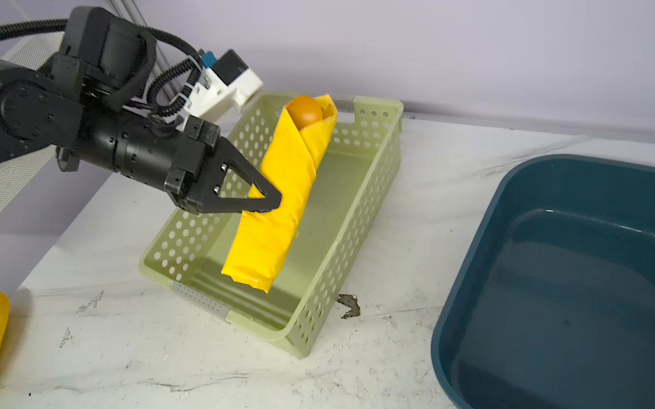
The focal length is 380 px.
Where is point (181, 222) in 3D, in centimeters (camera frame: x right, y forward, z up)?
(-18.2, 44.7, -2.0)

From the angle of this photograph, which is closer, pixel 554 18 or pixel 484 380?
pixel 484 380

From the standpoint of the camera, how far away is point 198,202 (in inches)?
13.01

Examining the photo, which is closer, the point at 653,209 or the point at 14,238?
the point at 653,209

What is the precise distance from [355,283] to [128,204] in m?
0.42

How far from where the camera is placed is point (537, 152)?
480 mm

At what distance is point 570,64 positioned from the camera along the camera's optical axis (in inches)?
18.61

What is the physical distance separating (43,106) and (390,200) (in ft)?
1.21

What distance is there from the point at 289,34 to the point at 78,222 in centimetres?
46.1

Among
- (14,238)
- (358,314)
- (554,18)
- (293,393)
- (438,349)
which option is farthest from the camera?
(14,238)

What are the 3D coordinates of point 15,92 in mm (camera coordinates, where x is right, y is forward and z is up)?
(-222, 246, 76)

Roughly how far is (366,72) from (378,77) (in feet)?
0.06

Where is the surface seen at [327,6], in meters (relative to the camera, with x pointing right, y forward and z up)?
(-0.007, 0.537, 0.243)

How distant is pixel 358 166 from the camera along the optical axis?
1.724ft

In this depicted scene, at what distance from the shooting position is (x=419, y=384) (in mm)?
352

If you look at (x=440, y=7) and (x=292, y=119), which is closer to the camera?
(x=292, y=119)

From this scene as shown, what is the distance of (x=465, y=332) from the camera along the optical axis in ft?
1.20

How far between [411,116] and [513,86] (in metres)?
0.12

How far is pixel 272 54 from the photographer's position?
634mm

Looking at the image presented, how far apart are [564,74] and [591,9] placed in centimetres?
6.7

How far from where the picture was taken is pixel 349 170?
523 millimetres

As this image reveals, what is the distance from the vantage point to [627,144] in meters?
0.46

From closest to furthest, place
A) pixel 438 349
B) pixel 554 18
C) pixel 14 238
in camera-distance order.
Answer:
pixel 438 349
pixel 554 18
pixel 14 238
